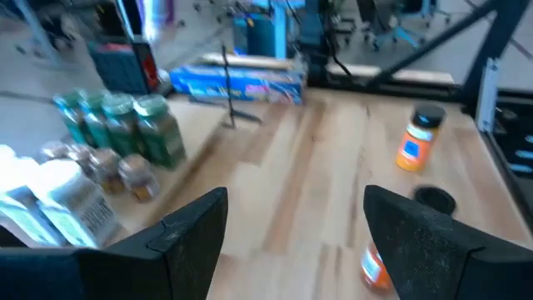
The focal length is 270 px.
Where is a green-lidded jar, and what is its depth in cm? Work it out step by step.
Location: (158, 124)
Endpoints: (142, 137), (178, 125)
Size in pixels = sqrt((178 - 142)^2 + (137 - 125)^2) = 38 px
Actual size: about 5.3 cm
Distance = focal length * actual size / size in pixels = 270 * 5.3 / 38 = 37.7 cm
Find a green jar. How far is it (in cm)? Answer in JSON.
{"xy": [95, 119], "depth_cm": 39.2}
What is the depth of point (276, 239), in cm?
37.8
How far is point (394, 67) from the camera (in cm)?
66.9
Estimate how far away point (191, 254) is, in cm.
7.1
